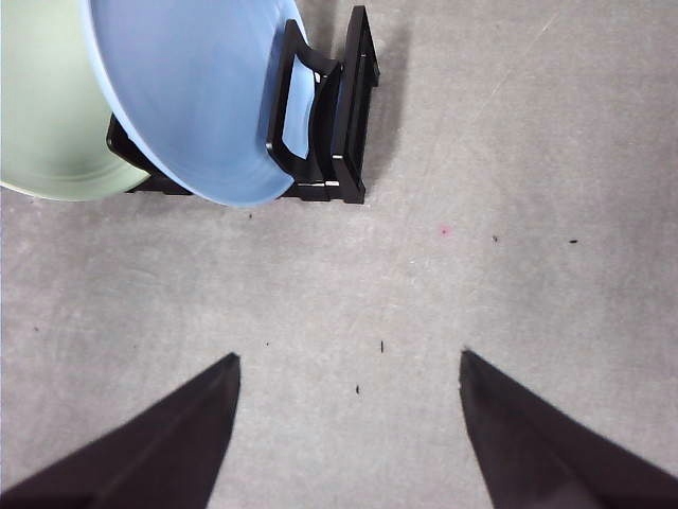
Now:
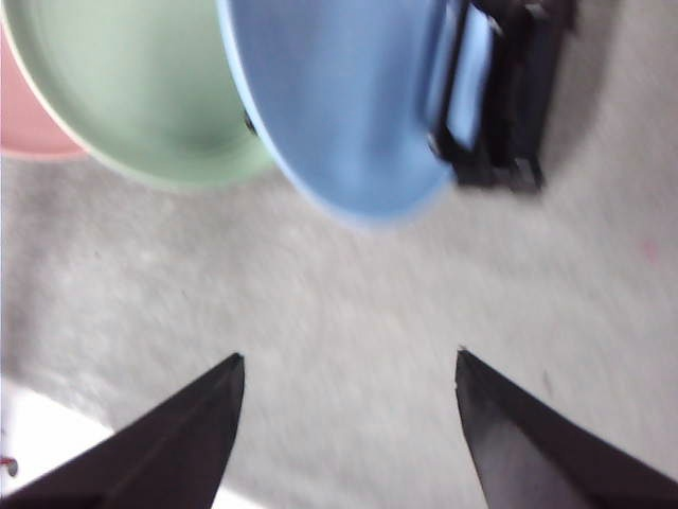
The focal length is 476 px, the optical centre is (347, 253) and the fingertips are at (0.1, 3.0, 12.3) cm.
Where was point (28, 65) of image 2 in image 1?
out of view
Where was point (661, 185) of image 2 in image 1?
[448, 187]
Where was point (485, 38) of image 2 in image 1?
[312, 85]
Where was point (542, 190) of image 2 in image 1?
[365, 199]
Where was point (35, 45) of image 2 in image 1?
out of view
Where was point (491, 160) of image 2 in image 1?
[323, 175]
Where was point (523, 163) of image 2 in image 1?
[345, 171]
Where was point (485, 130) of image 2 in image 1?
[316, 152]
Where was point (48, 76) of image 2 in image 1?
out of view
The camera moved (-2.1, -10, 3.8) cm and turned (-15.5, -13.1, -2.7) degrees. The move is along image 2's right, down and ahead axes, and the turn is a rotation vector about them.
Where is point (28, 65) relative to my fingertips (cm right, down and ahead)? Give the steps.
In image 1: out of view, so can't triangulate
Depth by eye ≈ 25.5 cm
Right of the camera = (x - centre x) * depth / focal length = (28 - 347) * 25.5 / 476 = -17.1 cm
Down from the camera = (y - centre y) * depth / focal length = (65 - 253) * 25.5 / 476 = -10.1 cm
Offset = (right, down, depth) - fingertips = (-17.1, -10.1, 25.5) - (0.1, 3.0, 12.3) = (-17.2, -13.1, 13.2) cm
Would closing now pinch that exact spot? no
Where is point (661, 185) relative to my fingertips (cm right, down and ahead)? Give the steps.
In image 1: (448, 187)
Lens distortion: small
Corrected for the turn = (448, 187) rotated by (15.5, 13.1, 2.7) degrees = (591, 43)
Parallax in y = 43 - 185 = -142 px
Pixels from centre = 43 - 253 = -210 px
Depth = (focal length * move down - pixels from centre * move ahead) / parallax = (476 * (-10) - (-210) * 3.8) / (-142) = (-4760 - (-798)) / (-142) = -3962 / (-142) = 27.9 cm
Right of the camera = (x - centre x) * depth / focal length = (661 - 347) * 27.9 / 476 = 18.4 cm
Down from the camera = (y - centre y) * depth / focal length = (185 - 253) * 27.9 / 476 = -4.0 cm
Offset = (right, down, depth) - fingertips = (18.4, -4.0, 27.9) - (0.1, 3.0, 12.3) = (18.3, -7.0, 15.6) cm
Would closing now pinch that exact spot? no
